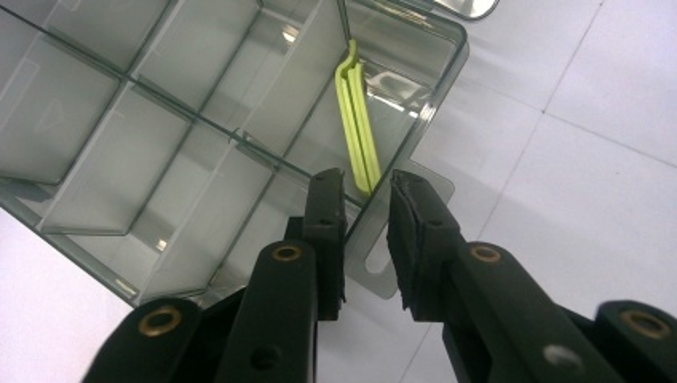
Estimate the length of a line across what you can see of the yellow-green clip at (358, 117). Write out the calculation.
True size ≈ 1.0 cm
Edges: (342, 120), (367, 116)
Apparent size = √((367 − 342)² + (120 − 116)²) = 25 px
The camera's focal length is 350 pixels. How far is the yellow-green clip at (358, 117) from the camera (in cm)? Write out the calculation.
Depth = focal length × true size / apparent size = 350 × 1.0 / 25 = 14.0 cm
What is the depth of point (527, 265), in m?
0.13
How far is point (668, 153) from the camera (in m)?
0.13
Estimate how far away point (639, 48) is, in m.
0.14
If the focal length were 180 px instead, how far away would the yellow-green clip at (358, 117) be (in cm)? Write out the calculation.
Depth = focal length × true size / apparent size = 180 × 1.0 / 25 = 7.2 cm
